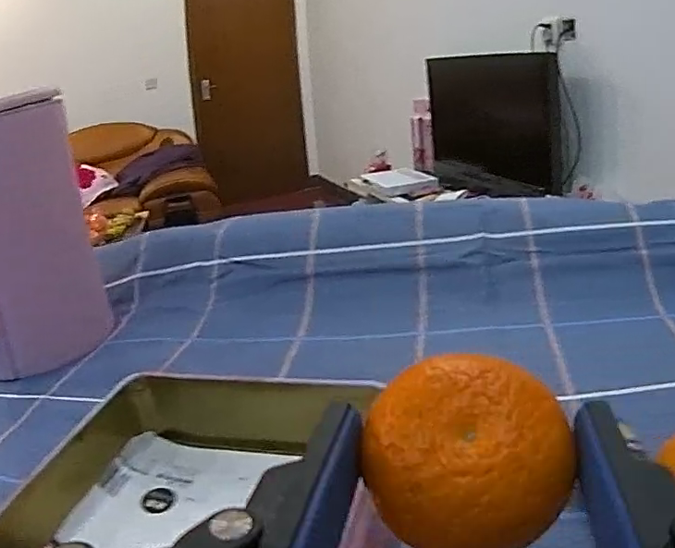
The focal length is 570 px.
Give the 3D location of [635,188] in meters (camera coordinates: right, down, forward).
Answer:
(0.835, -0.247, 1.429)

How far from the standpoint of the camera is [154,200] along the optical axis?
3.204m

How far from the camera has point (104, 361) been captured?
417 millimetres

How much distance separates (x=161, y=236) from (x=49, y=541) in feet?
1.154

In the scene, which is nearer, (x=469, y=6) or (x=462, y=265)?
(x=462, y=265)

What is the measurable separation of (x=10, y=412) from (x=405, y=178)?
6.731 feet

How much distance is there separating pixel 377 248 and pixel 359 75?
3107 mm

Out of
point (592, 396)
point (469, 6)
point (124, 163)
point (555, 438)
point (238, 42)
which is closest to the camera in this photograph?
point (555, 438)

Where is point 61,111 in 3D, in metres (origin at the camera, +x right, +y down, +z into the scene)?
(-0.237, -0.131, 0.421)

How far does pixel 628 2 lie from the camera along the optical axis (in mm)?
1264

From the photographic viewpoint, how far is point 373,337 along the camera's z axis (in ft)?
1.300

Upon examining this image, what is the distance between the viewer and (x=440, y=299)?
0.417m

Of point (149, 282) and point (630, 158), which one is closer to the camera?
point (149, 282)

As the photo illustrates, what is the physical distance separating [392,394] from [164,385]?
0.206 metres

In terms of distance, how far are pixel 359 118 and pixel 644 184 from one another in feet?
7.598

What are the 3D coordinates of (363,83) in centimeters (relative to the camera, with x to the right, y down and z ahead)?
(12.7, -114.4, 328.5)

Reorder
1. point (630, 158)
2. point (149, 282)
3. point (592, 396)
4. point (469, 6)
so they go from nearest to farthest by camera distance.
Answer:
point (592, 396)
point (149, 282)
point (630, 158)
point (469, 6)

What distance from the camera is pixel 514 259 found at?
42.1cm

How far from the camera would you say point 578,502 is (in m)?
0.213

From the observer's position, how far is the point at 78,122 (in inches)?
150.76

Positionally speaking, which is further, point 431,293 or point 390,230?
point 390,230

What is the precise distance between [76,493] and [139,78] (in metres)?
4.235

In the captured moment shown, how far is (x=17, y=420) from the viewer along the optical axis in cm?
34.0
